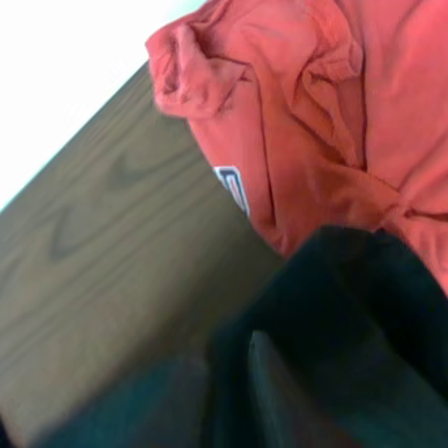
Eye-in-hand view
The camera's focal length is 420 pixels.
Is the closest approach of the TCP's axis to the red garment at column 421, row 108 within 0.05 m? no
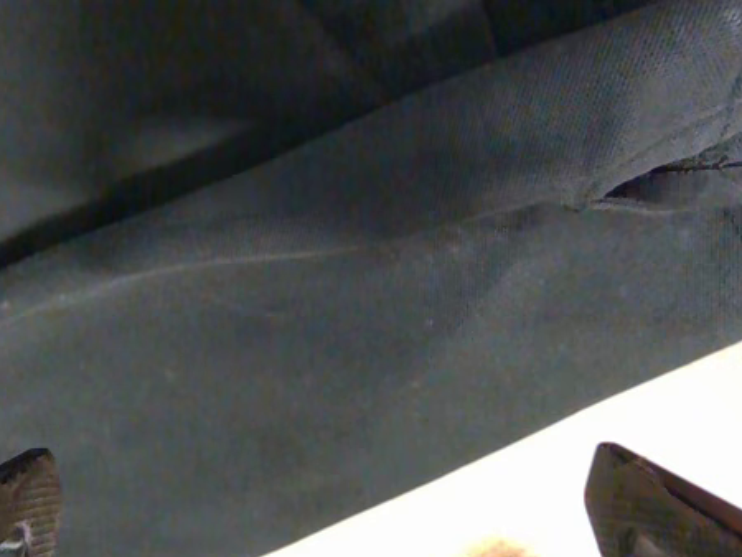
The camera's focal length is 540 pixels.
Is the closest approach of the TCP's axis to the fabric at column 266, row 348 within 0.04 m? yes
